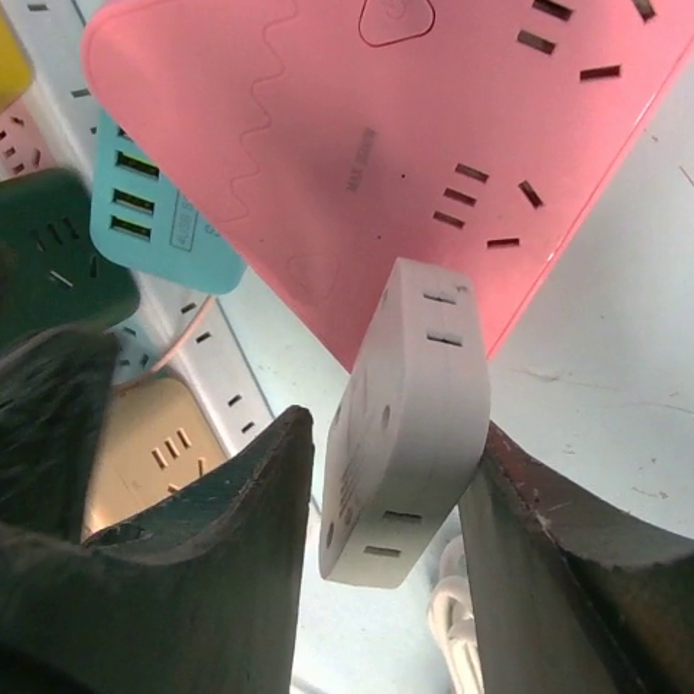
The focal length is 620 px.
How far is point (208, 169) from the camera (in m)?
0.144
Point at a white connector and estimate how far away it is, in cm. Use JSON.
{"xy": [412, 420], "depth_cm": 10.4}
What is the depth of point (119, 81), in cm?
13.3
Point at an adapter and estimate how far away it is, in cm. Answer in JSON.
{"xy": [25, 213], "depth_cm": 19.6}
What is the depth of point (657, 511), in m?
0.197
